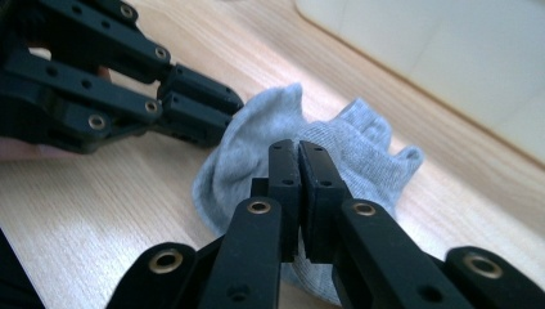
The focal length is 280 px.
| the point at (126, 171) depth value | 146 millimetres |
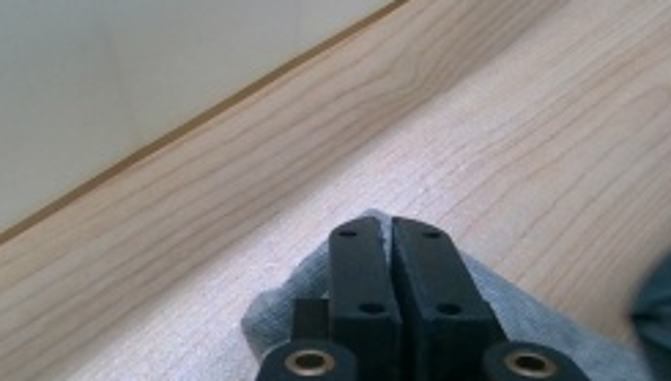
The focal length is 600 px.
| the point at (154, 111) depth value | 155 millimetres |
